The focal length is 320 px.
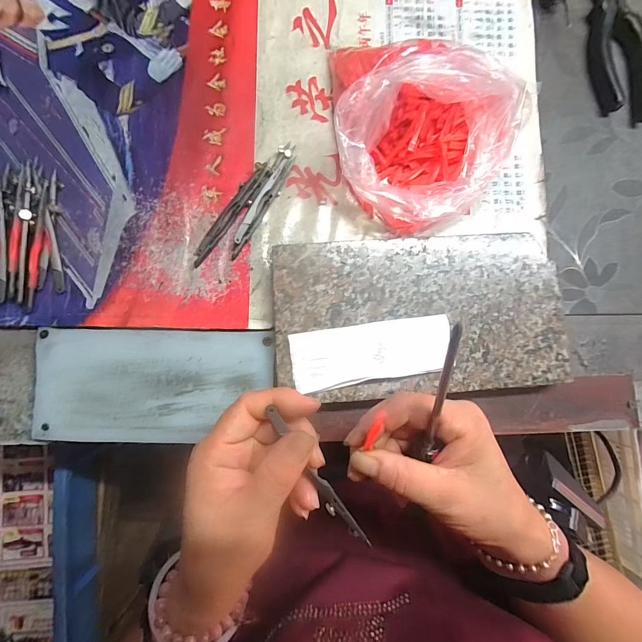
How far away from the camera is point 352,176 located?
0.261 meters

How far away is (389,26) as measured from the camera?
315 millimetres

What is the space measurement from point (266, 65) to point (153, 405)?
0.334 m

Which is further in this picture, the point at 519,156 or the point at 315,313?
the point at 519,156

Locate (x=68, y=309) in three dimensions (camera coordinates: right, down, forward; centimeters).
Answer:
(-22.1, -1.0, 27.6)

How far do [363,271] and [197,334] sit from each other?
15.3 centimetres

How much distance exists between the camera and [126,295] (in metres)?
0.280

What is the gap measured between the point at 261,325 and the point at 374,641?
0.832 feet

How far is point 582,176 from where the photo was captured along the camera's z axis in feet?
1.010

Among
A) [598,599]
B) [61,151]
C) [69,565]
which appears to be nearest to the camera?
[598,599]

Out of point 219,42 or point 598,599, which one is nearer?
point 598,599

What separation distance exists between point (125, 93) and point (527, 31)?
0.399 meters

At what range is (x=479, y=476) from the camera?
7.13 inches

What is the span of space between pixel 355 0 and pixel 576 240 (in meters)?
0.322

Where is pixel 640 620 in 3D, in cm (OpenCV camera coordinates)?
(22.9, 21.5, 22.7)

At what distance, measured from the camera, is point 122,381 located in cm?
26.6

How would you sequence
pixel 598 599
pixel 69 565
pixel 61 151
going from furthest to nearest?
pixel 69 565 > pixel 61 151 > pixel 598 599

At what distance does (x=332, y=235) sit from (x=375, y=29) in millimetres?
215

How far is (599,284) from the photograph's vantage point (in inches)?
11.64

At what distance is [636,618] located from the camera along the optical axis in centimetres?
22.5

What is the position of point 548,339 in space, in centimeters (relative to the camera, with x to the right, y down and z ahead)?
(18.9, 1.5, 26.3)

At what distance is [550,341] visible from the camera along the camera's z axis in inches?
10.36

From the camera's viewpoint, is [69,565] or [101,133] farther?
[69,565]
